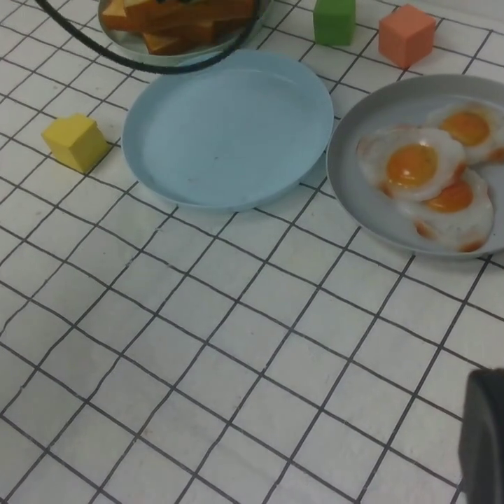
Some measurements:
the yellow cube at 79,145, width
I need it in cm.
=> ~5.0 centimeters
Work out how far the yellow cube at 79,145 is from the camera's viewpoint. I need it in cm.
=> ~54.7 centimeters
